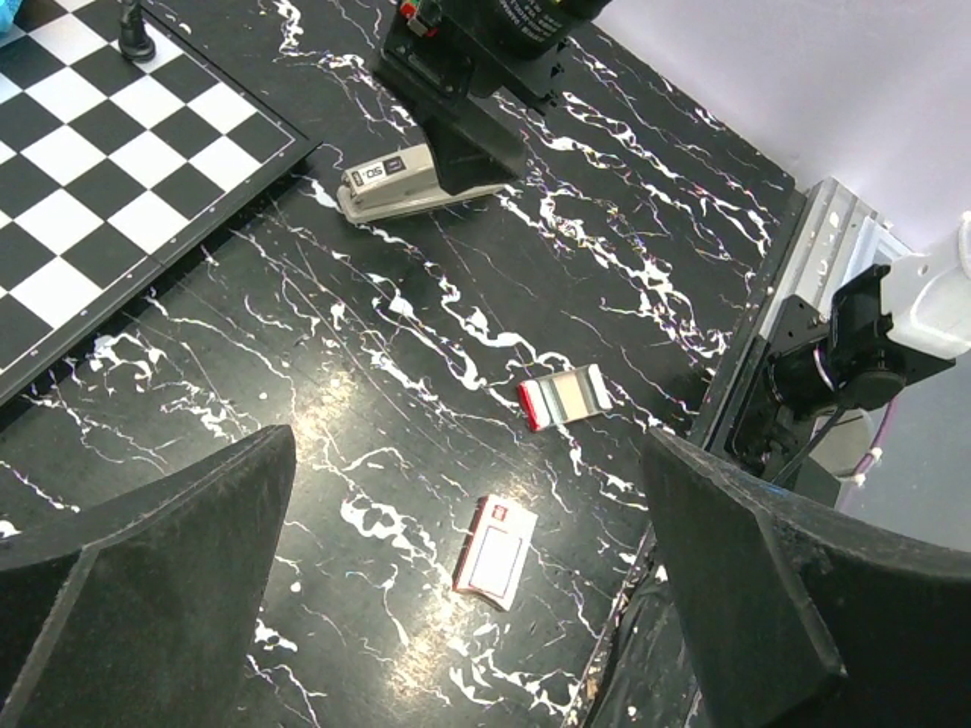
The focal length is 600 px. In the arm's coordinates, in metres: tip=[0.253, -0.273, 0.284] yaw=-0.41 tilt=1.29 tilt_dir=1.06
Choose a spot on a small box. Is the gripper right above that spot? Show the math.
Small box: at (496, 552)
Going straight down, the gripper lands at: (339, 550)
Error right in the picture ≈ 0.103 m
Error up in the picture ≈ 0.001 m
Picture right, in the arm's axes = (cos(yaw), sin(yaw)) = (cos(-0.41), sin(-0.41)) = (0.917, -0.399)
Picture up, in the arm's axes = (-sin(yaw), cos(yaw)) = (0.399, 0.917)
Move = error right × picture right + error up × picture up = 0.103 × (0.917, -0.399) + 0.001 × (0.399, 0.917) = (0.095, -0.040) m
Target = tip + move = (0.253, -0.273) + (0.095, -0.040) = (0.348, -0.313) m
Distance to move = √(0.095² + (-0.040)²) = 0.103 m
Lined up (within 0.02 m)? 0.103 ≥ 0.02, so no
